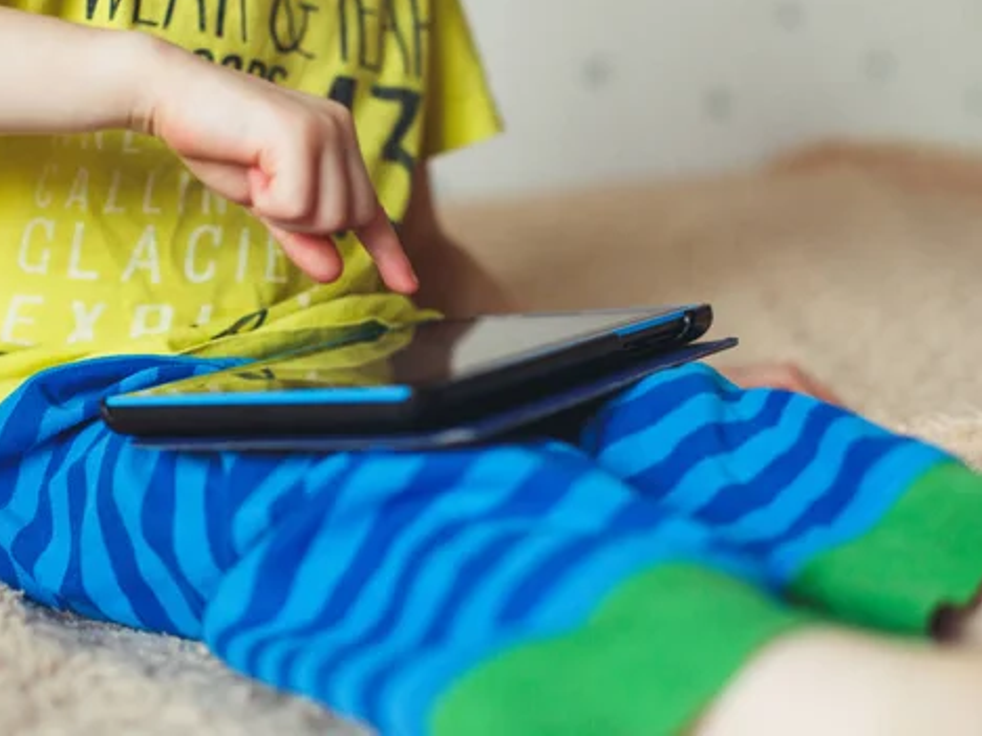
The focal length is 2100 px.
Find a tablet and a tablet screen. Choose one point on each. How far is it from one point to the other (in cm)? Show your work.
Tablet: pixel (406, 376), depth ≈ 62.9 cm
Tablet screen: pixel (418, 355), depth ≈ 68.6 cm
Offset across the image ≈ 0.7 cm
Depth offset = 68.6 − 62.9 = 5.7 cm
Total distance = √(offset across the image² + depth offset²) = √(0.7² + 5.7²) = 5.7 cm
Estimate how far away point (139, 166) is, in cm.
83.2
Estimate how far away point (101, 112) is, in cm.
68.2
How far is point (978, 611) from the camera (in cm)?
62.8
